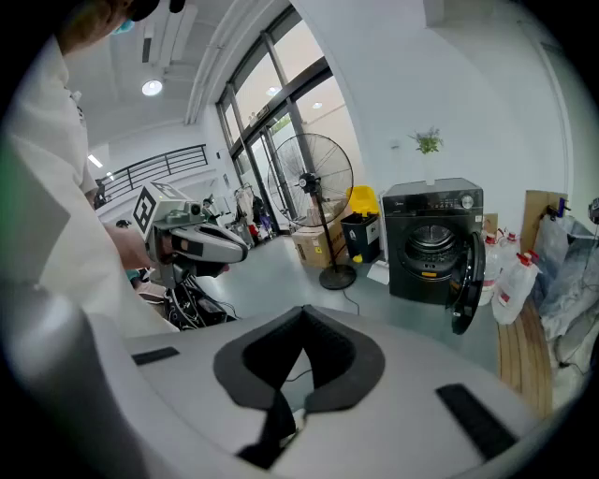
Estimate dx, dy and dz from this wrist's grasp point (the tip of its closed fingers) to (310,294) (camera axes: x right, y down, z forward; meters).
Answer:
(0.095, 0.550, 1.396)

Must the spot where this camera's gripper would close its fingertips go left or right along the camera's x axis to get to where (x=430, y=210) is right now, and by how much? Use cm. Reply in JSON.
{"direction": "right", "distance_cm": 73.2}

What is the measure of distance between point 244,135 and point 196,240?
12.039ft

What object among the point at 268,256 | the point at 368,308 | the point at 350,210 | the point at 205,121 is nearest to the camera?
the point at 368,308

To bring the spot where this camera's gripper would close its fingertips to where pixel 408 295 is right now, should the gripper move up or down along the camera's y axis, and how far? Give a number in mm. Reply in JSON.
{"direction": "down", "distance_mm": 405}

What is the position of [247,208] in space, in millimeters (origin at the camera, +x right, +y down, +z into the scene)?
(-1354, -780, 3331)

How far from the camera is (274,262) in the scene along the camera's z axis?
243.2 centimetres

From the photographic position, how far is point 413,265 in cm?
86.9

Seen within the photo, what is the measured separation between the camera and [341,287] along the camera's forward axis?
4.562ft

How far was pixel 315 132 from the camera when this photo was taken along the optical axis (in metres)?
1.85

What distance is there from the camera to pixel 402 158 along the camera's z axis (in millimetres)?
1115

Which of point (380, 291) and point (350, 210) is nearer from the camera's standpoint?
point (380, 291)

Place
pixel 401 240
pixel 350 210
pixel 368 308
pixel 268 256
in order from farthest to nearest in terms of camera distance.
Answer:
pixel 268 256 > pixel 350 210 > pixel 368 308 > pixel 401 240

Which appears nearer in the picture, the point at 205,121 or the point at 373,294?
the point at 373,294

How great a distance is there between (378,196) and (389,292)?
1.01 meters

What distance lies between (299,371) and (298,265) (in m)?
1.45

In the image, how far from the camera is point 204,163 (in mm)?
3616

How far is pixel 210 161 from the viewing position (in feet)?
11.99

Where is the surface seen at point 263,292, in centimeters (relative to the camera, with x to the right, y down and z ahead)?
(-51.7, 70.3, 178.7)

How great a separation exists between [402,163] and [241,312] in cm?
243.6

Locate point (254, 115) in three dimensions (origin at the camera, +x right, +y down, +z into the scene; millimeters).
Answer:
(-980, -2528, 2255)

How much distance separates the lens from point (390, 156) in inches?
46.76

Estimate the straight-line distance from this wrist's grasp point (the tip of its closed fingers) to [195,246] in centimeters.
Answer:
15.0

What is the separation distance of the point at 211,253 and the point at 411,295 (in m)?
1.34

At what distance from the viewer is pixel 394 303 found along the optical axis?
1.02 metres

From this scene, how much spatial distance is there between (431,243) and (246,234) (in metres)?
3.44

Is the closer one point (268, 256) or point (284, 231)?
point (268, 256)
